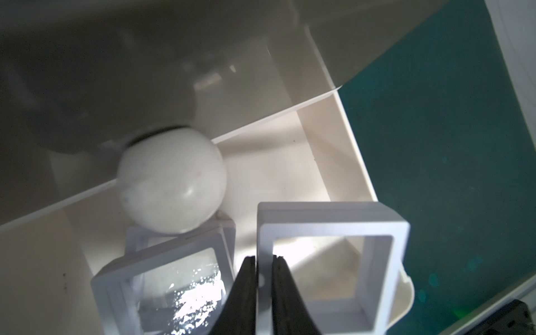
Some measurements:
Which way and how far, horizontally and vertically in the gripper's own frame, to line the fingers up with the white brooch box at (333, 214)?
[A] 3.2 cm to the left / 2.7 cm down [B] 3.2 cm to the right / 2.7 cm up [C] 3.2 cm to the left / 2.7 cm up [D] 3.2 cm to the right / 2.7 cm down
B
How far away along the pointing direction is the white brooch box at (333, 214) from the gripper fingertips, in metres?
0.007 m.
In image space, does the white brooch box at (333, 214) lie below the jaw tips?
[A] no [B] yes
A
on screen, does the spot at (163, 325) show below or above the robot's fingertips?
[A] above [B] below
B
